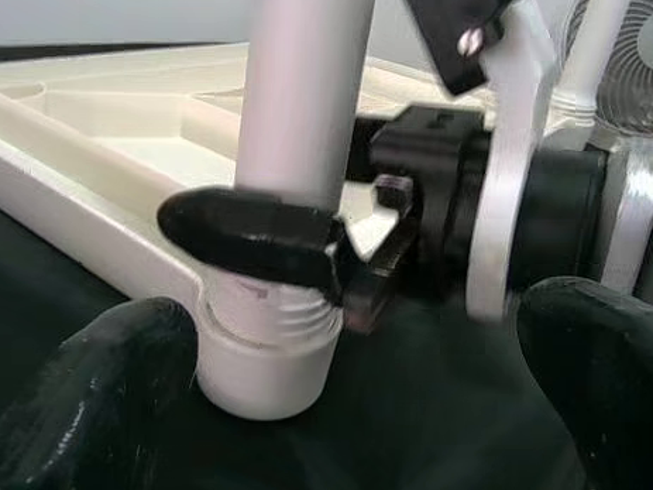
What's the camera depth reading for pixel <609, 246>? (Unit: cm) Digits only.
15.7
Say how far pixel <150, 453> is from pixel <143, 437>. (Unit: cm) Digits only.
0.5
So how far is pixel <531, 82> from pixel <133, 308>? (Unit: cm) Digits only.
11.9
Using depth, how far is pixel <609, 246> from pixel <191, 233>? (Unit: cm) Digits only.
12.3
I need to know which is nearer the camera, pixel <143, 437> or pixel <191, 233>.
pixel <143, 437>
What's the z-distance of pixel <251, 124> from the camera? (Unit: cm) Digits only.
18.3
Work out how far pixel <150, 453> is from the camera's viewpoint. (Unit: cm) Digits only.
8.1
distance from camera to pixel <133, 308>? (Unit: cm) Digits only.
8.8
